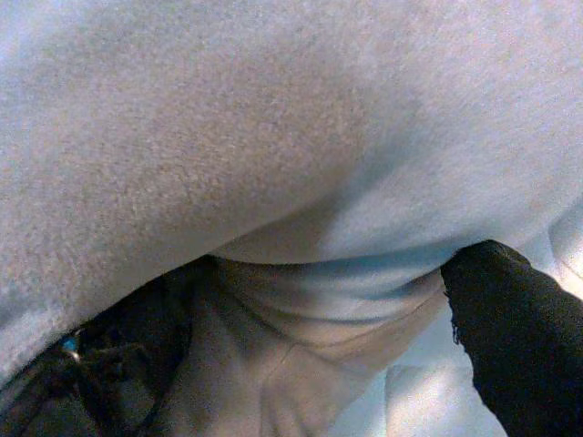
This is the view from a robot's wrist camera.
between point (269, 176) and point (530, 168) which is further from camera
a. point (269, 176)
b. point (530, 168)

b.

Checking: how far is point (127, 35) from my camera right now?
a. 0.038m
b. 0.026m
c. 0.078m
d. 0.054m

d.

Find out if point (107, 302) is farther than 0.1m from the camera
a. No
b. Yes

a.

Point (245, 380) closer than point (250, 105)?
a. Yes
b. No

b.

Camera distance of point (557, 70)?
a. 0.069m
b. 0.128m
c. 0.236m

a.

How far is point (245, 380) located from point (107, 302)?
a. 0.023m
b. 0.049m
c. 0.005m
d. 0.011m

b.

